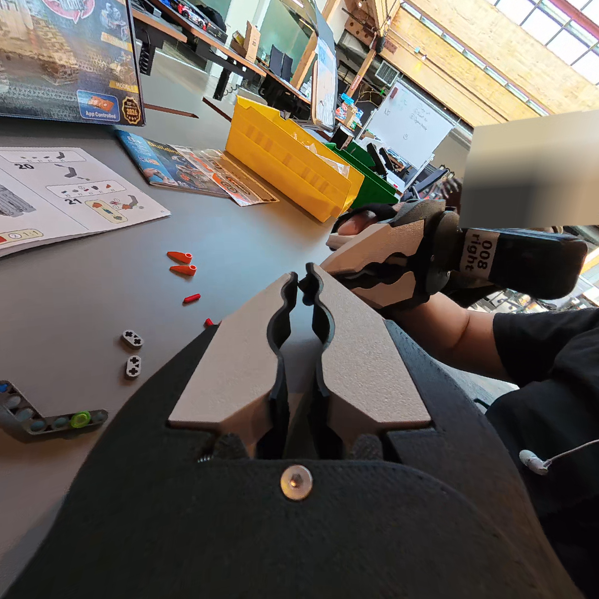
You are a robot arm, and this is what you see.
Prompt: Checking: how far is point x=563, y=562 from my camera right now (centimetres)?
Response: 16.9 cm

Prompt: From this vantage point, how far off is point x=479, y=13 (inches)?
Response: 171.5 in

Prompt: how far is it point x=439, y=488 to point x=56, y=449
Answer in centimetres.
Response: 17.4 cm

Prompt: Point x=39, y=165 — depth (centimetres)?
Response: 25.9 cm

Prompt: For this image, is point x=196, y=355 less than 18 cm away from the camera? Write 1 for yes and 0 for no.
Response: 1

